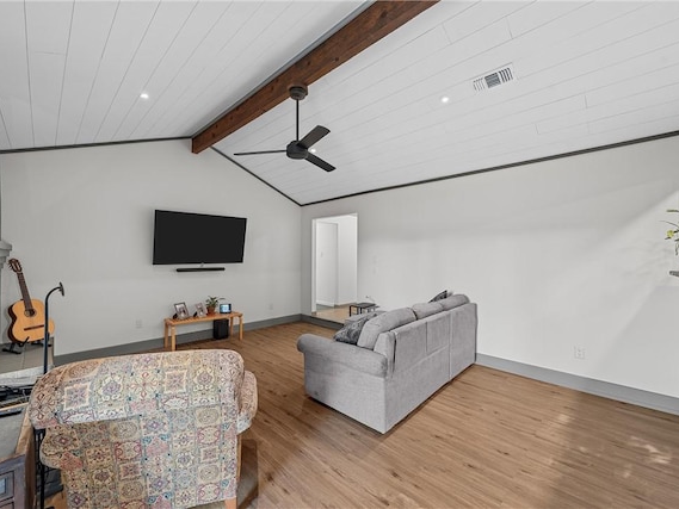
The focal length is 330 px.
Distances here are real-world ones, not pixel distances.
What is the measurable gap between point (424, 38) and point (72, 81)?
9.46ft

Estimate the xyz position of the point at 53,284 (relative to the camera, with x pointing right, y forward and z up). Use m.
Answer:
(-3.68, 4.10, -0.38)

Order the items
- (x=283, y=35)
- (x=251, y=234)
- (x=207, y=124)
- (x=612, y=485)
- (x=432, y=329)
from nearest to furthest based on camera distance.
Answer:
(x=612, y=485) < (x=283, y=35) < (x=432, y=329) < (x=207, y=124) < (x=251, y=234)

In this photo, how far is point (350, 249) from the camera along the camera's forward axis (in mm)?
8887

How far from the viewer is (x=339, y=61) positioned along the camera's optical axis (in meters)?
2.77

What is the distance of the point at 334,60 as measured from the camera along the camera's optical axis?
9.14 feet

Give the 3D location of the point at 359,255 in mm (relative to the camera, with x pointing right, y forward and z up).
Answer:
(360, 6001, -23)

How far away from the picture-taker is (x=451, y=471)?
2.25 m

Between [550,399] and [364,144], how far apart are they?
3.58 m

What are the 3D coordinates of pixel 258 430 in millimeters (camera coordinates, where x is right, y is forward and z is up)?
(-682, 2715, -1475)

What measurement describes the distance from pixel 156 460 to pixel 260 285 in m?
4.81

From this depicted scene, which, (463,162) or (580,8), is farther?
(463,162)

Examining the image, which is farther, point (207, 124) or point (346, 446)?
point (207, 124)

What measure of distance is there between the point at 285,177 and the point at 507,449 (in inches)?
196

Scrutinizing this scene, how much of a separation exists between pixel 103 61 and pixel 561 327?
5011 millimetres

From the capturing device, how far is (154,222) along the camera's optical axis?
4874 mm

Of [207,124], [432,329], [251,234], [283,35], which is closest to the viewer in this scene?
[283,35]

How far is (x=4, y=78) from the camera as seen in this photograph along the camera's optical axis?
7.73 ft

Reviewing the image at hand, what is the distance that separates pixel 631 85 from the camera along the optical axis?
2.72m

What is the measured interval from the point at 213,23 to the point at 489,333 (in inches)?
172

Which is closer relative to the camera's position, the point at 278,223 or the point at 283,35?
the point at 283,35

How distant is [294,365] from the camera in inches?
168

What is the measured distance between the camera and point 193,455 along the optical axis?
5.33 feet
